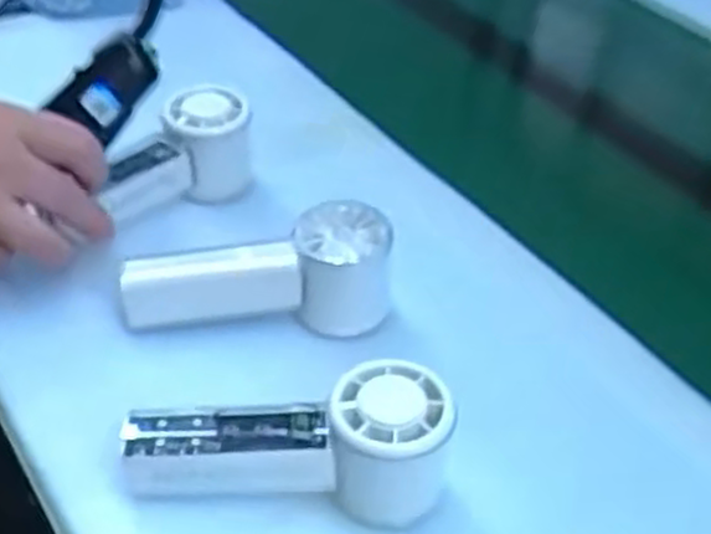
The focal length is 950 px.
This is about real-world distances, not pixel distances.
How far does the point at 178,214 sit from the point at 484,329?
21.1cm

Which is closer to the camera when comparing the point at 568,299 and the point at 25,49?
the point at 568,299

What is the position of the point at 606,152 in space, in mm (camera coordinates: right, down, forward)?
(288, -132, 1101)

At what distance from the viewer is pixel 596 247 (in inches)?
46.21

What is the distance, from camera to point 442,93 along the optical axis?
1099 millimetres

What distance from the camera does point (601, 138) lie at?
1.09 meters

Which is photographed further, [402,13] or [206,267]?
[402,13]

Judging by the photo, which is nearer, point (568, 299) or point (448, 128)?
point (568, 299)

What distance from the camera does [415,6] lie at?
1.01 metres

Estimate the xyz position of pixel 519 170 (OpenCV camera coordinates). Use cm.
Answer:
(19.4, -11.4, 112.9)

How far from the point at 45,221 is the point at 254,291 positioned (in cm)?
12.2

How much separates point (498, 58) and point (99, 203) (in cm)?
58.3

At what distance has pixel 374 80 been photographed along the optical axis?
1.13 metres

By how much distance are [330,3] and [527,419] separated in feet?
2.23

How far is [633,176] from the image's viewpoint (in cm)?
112.3

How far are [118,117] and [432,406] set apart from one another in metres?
0.25

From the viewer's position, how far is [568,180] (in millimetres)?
1126

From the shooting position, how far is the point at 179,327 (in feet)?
1.73

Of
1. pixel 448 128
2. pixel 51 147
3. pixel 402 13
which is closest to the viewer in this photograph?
pixel 51 147

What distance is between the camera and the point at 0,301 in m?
0.52

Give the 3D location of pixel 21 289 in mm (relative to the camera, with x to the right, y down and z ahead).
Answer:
(-186, 13, 524)

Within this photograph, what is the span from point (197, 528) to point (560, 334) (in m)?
0.24

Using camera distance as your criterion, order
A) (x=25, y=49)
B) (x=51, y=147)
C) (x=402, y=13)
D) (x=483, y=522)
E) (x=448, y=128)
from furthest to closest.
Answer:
(x=448, y=128)
(x=402, y=13)
(x=25, y=49)
(x=51, y=147)
(x=483, y=522)
